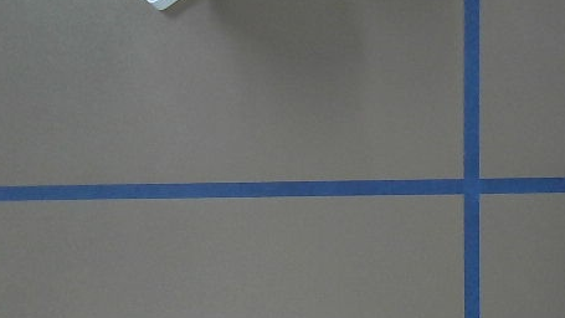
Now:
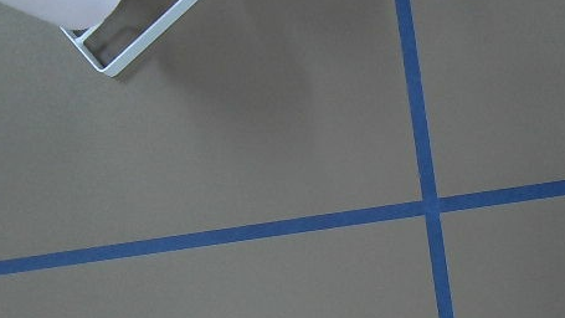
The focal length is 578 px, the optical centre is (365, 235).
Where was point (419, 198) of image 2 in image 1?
[460, 176]
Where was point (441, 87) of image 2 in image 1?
[499, 65]
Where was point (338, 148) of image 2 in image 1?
[384, 114]
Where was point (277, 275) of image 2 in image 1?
[304, 236]
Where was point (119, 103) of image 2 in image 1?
[164, 39]
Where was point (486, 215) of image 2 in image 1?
[527, 202]
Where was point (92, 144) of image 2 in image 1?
[130, 78]
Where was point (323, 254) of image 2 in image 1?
[354, 220]
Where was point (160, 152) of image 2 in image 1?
[200, 94]
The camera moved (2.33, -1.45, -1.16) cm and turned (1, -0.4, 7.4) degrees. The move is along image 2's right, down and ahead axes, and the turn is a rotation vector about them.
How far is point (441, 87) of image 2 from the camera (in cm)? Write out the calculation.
Same point in image 1: (499, 65)
Lens distortion: small
Without the rotation = (499, 65) rotated by (-1, 0.4, -7.4) degrees = (480, 60)
Disparity in x = 480 - 441 = 39 px
Pixels from centre = 480 - 365 = 115 px
Depth = (focal length · move right - pixels from centre · move ahead) / disparity = (578 · 2.33 - 115 · (-1.16)) / 39 = (1346.74 - (-133.4)) / 39 = 1480.14 / 39 = 38.0 cm
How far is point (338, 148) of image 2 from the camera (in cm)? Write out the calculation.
Same point in image 1: (384, 114)
Lens distortion: small
Without the rotation = (384, 114) rotated by (-1, 0.4, -7.4) degrees = (373, 123)
Disparity in x = 373 - 338 = 35 px
Pixels from centre = 373 - 365 = 8 px
Depth = (focal length · move right - pixels from centre · move ahead) / disparity = (578 · 2.33 - 8 · (-1.16)) / 35 = (1346.74 - (-9.28)) / 35 = 1356.02 / 35 = 38.7 cm
